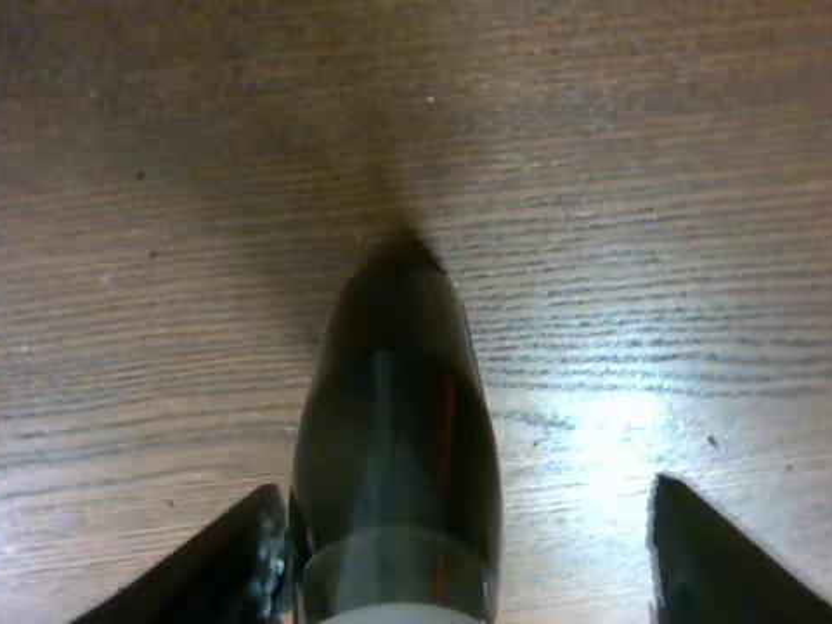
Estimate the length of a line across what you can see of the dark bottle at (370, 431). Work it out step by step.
True size ≈ 3.1 cm
Endpoints: (300, 431), (491, 431)
Apparent size = 491 - 300 = 191 px
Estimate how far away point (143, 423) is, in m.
0.15
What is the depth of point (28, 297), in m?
0.14
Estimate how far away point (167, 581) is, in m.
0.06
